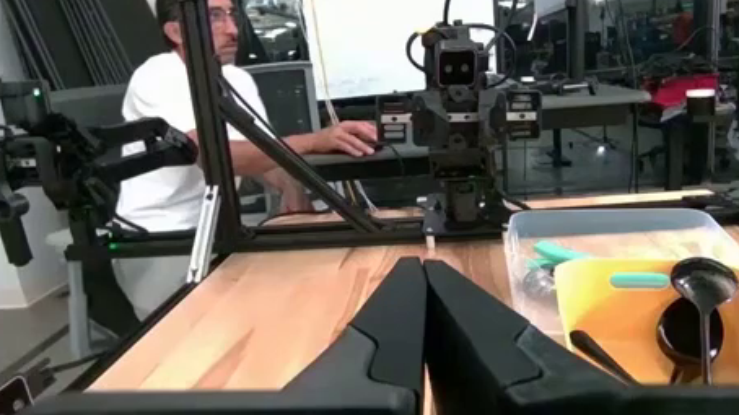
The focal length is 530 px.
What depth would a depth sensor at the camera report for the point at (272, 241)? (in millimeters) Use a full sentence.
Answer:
The distance between the lens and the point at (272, 241) is 809 millimeters.
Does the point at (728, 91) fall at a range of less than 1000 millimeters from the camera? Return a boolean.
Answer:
False
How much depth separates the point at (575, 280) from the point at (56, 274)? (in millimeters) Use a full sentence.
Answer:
The point at (56, 274) is more remote from the camera than the point at (575, 280) by 2452 millimeters.
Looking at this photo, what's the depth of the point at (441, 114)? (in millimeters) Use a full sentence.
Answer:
Along the camera's viewing axis, the point at (441, 114) is 560 millimeters out.
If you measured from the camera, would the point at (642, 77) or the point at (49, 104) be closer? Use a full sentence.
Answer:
Weighing the point at (642, 77) against the point at (49, 104) for camera distance, the nearer is the point at (49, 104).
